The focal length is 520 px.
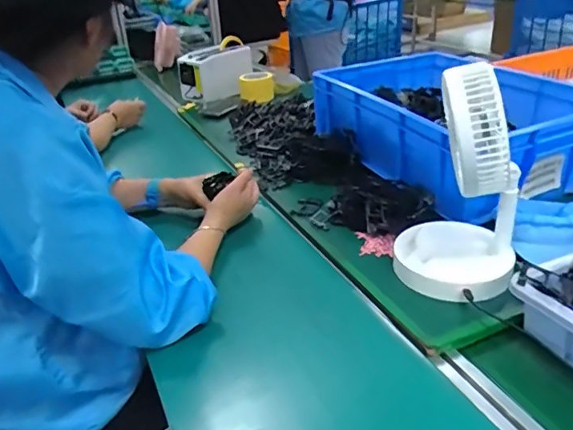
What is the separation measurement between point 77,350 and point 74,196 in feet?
0.893

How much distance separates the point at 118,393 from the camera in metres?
0.755

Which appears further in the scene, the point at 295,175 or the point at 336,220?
the point at 295,175

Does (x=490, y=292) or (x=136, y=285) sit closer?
(x=136, y=285)

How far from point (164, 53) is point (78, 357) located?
1.344m

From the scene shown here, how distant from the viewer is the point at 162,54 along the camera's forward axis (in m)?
1.795

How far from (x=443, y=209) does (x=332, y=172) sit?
0.242m

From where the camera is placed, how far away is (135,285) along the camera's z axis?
0.598 m

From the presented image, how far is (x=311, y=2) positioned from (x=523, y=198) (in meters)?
1.466

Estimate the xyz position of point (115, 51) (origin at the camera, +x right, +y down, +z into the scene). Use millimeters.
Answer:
(-584, -558, 1754)

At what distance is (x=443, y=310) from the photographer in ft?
2.233

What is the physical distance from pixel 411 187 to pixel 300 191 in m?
0.222

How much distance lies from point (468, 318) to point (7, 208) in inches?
22.01

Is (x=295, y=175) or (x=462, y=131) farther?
(x=295, y=175)

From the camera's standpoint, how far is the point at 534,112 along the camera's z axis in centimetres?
99.2

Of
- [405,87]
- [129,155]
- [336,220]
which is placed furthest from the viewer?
[129,155]

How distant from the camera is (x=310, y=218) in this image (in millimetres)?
870

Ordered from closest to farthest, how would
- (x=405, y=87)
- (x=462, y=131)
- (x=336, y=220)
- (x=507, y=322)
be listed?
(x=462, y=131) < (x=507, y=322) < (x=336, y=220) < (x=405, y=87)

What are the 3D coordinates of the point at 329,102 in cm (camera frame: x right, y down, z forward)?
(8.6, -22.6, 105.0)

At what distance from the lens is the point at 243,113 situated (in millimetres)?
1293

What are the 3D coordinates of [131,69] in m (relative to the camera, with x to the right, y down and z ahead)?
(-0.562, -0.526, 1.857)

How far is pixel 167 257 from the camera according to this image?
2.206 ft

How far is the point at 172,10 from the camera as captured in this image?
2.468m
